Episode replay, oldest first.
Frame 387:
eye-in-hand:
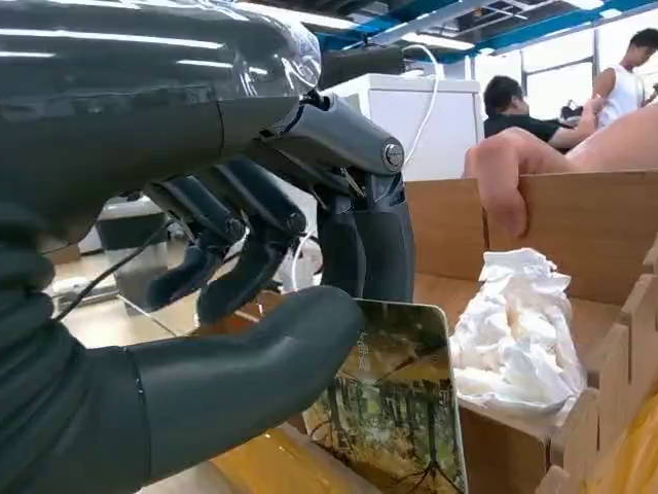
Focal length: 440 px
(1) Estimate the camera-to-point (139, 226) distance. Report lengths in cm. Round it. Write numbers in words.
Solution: fifty-three centimetres
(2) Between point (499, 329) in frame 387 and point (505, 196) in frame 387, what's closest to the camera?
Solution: point (499, 329) in frame 387
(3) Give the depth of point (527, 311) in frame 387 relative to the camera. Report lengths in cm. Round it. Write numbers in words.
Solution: fifteen centimetres
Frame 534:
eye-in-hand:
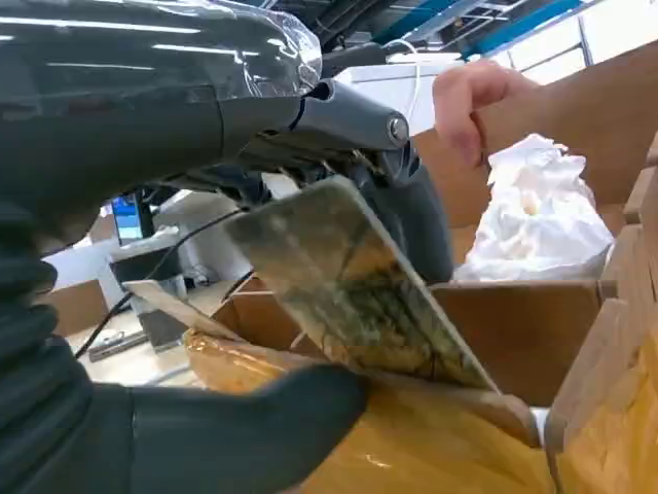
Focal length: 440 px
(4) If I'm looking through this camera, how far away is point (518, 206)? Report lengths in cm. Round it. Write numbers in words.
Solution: thirteen centimetres
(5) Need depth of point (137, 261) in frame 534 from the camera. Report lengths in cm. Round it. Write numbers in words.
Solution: fifty centimetres
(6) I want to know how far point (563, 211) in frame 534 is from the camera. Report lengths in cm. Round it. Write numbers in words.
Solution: twelve centimetres
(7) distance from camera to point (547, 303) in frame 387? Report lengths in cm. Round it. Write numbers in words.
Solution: fifteen centimetres
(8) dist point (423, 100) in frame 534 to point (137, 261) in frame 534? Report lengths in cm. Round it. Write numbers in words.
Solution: thirty-six centimetres
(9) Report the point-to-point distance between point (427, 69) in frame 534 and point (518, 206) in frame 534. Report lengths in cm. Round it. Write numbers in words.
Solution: thirty-eight centimetres
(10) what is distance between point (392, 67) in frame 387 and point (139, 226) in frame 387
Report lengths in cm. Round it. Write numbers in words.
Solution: thirty-four centimetres
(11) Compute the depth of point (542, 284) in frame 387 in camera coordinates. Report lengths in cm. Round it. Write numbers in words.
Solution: fifteen centimetres
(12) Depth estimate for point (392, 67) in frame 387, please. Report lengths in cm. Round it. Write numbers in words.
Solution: fifty centimetres
